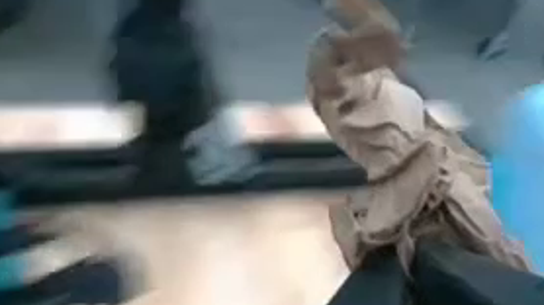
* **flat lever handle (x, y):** No flat lever handle visible
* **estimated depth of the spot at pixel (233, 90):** 2.515 m
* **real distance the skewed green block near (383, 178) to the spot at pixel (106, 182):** Not in view
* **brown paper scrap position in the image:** (384, 137)
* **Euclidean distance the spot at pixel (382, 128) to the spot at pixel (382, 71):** 0.013 m
